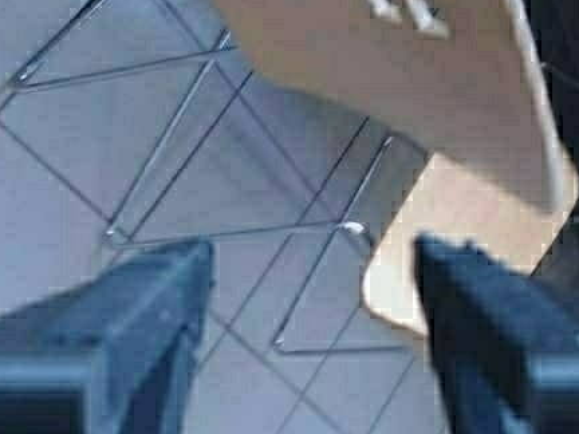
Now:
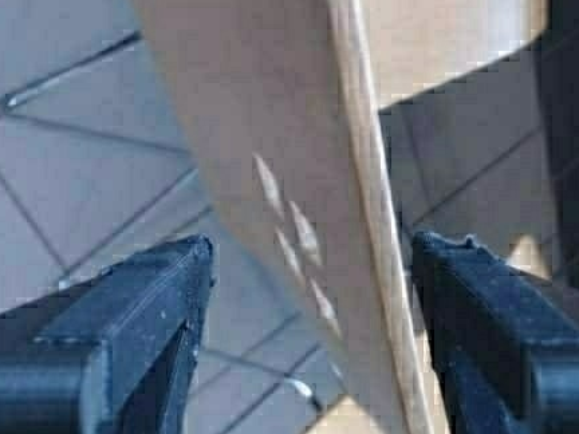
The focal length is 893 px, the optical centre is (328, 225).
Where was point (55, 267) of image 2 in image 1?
[99, 220]
